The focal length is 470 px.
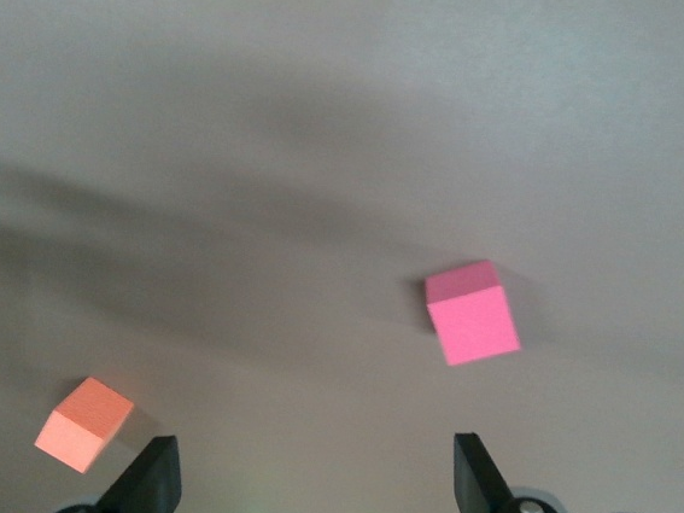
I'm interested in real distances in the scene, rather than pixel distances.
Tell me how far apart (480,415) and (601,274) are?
18.3 centimetres

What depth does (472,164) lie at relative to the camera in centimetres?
38.5

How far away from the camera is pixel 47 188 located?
454 millimetres

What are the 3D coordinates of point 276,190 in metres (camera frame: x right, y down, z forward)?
(-0.058, -0.059, 0.419)

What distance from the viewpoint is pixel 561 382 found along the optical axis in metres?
0.441

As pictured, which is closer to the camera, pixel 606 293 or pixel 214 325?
pixel 606 293

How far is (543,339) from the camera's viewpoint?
0.429 metres

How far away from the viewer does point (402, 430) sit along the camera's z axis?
0.489 metres

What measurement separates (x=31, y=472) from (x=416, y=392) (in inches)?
20.55

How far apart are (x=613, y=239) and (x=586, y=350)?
109 mm

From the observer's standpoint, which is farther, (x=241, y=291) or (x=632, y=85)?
(x=241, y=291)

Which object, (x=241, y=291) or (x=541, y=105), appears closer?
(x=541, y=105)

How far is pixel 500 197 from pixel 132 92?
1.077 ft

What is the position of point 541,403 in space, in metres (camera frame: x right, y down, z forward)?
(0.197, 0.146, 0.453)

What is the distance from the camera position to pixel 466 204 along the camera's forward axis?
0.398 metres

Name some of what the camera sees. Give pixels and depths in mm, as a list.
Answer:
- red cube (471, 314): 370 mm

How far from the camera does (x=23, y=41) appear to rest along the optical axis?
0.407m

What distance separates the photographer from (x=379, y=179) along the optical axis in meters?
0.402
